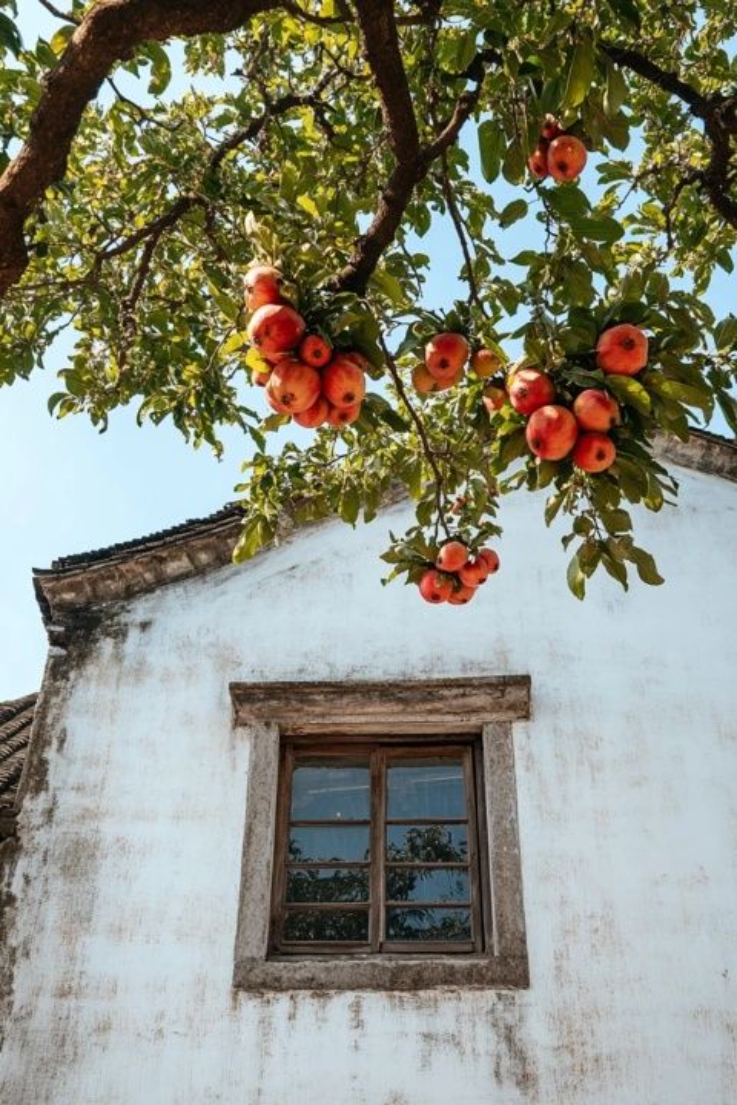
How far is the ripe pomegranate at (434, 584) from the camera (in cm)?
460.9
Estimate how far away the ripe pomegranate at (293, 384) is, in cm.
302.0
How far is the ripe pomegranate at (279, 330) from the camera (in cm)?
302.1
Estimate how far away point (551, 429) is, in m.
3.037
